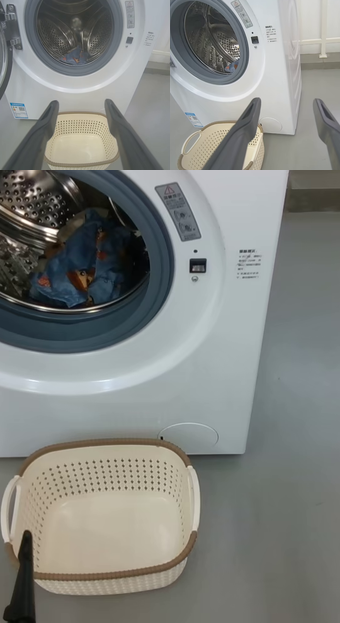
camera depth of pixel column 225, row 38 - 789mm.
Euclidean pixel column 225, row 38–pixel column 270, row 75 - 468mm.
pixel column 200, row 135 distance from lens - 593mm.
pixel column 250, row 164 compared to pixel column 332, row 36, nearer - Pixel column 250, row 164.
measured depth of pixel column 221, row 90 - 597mm.
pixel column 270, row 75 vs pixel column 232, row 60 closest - Pixel column 270, row 75.
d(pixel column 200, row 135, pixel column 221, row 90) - 199mm.
